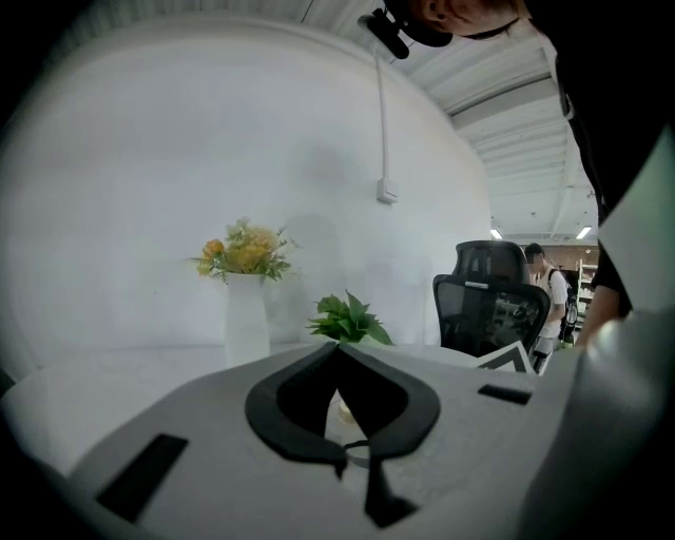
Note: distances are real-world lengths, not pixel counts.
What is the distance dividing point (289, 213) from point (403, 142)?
715mm

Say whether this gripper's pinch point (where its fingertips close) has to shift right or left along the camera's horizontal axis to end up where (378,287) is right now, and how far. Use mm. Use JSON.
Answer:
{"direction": "right", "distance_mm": 157}

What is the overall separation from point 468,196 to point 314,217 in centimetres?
141.5

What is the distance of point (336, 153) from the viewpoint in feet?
1.64

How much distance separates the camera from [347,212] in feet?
1.76

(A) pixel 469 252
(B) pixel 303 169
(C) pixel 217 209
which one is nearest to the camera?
(C) pixel 217 209

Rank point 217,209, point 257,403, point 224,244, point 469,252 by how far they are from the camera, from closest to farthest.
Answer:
point 257,403
point 224,244
point 217,209
point 469,252

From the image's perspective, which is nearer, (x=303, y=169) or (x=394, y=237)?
(x=303, y=169)

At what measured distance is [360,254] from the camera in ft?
1.89

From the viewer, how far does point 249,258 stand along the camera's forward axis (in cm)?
24.8

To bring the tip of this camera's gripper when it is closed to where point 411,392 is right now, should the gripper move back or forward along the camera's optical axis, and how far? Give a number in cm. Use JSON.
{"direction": "back", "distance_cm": 5.7}

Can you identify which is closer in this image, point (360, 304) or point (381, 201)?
point (360, 304)

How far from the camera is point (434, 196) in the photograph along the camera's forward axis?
2.587ft

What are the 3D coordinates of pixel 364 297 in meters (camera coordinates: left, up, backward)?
(-0.104, -0.109, -0.598)

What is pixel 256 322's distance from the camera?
0.27 metres

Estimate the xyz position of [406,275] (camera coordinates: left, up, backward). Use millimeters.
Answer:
(-323, -29, -706)

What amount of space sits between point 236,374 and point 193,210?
0.47 meters

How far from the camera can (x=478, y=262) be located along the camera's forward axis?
1.636 ft

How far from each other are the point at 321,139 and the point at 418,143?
0.63m

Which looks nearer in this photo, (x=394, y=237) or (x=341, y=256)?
(x=341, y=256)

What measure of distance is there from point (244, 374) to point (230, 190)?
0.48 m

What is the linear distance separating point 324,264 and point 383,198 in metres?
0.36

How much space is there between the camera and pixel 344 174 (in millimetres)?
521

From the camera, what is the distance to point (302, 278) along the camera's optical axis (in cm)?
48.3

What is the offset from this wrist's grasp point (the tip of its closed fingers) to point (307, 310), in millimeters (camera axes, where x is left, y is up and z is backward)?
(104, -79, -388)

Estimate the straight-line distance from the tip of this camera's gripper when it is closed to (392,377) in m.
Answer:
0.05

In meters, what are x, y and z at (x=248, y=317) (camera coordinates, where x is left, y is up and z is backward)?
(0.161, -0.088, -0.260)
